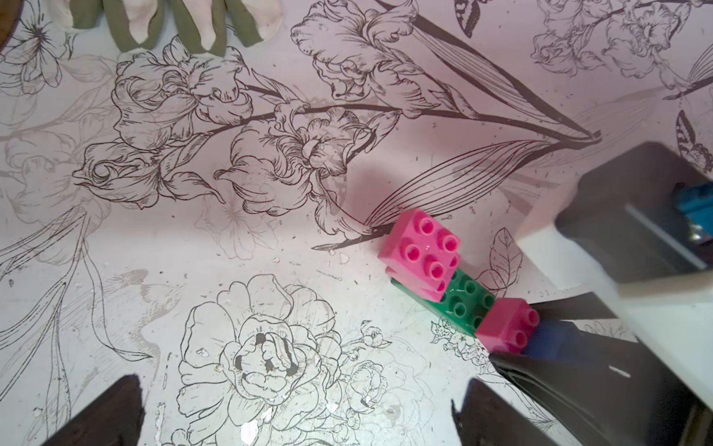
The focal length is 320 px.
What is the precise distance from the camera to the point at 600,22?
0.33 metres

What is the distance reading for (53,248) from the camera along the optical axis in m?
0.17

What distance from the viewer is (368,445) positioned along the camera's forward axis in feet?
0.73

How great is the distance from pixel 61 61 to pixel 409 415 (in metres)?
0.32

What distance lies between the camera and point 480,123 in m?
0.28

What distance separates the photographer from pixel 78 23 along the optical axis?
171 mm

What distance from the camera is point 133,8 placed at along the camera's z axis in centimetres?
18.4

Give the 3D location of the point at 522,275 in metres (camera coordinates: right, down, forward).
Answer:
(0.124, 0.038, 0.277)

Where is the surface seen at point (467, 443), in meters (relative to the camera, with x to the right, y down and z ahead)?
(0.031, 0.061, 0.104)

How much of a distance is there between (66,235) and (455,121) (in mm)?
283

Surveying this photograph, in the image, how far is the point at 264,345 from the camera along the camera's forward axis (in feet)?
0.67

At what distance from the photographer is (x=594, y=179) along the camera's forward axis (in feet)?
0.42

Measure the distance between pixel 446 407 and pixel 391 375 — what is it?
0.152 feet

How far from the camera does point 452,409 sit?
0.25 m

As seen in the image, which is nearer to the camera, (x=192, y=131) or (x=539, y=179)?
(x=192, y=131)

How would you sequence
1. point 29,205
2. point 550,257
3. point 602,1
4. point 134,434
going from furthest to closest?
1. point 602,1
2. point 29,205
3. point 550,257
4. point 134,434

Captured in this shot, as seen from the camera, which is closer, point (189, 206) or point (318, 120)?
point (189, 206)

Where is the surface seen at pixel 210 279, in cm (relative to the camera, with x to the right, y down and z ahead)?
(-9.5, 3.4, 19.7)

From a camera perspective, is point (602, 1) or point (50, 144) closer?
point (50, 144)

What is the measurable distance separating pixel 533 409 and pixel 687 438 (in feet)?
0.44

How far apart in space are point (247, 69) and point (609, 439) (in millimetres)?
263

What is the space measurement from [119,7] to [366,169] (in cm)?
19.0

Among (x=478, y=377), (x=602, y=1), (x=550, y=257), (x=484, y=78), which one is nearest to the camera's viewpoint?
(x=550, y=257)
